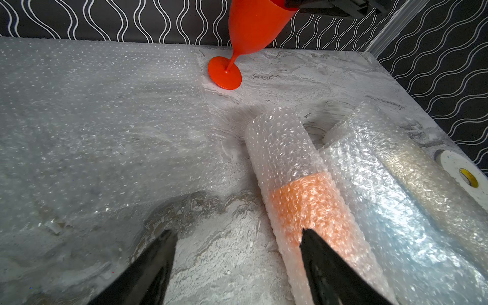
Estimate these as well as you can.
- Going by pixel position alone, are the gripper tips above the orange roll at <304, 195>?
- No.
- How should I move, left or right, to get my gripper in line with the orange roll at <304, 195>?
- Right.
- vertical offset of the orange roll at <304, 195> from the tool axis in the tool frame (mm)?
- Down: 39 millimeters.
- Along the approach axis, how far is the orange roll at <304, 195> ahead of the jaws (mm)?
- Approximately 77 millimeters.
